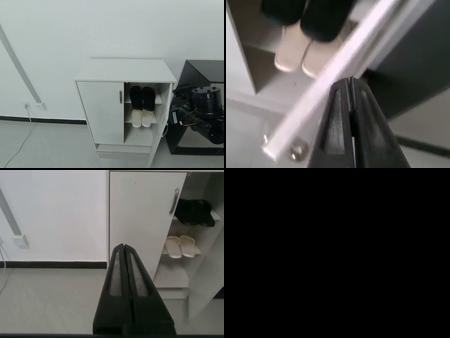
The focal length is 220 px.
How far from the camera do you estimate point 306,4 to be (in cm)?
45.0

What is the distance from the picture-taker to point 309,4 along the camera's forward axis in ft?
1.463

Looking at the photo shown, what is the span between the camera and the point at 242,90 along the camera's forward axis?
2.825ft

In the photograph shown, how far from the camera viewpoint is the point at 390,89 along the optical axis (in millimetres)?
862
